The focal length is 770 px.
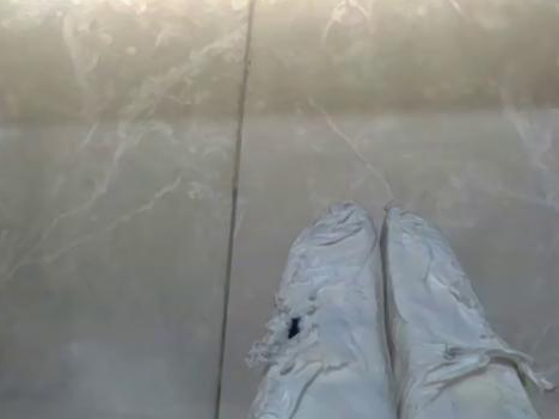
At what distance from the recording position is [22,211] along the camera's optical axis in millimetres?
746

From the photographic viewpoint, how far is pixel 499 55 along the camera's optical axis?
2.442 ft

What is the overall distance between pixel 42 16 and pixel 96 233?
0.871 ft

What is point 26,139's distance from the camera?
0.779 m

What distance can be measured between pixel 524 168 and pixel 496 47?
0.439ft

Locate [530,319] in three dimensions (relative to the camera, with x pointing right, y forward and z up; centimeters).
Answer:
(21.2, 63.4, -9.3)

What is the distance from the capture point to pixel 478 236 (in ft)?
2.202

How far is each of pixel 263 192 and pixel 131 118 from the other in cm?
15.9

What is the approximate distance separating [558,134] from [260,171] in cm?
27.6

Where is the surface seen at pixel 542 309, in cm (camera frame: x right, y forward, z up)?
(22.2, 63.5, -8.5)

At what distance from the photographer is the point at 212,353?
26.05 inches

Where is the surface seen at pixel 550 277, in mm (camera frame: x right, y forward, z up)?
(231, 646, -58)

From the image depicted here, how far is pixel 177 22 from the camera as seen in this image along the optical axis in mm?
813

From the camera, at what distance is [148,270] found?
70.3cm

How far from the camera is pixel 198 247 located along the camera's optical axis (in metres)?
0.705

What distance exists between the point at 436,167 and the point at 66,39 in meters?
0.407

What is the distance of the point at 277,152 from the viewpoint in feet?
2.406

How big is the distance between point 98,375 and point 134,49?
0.337 meters
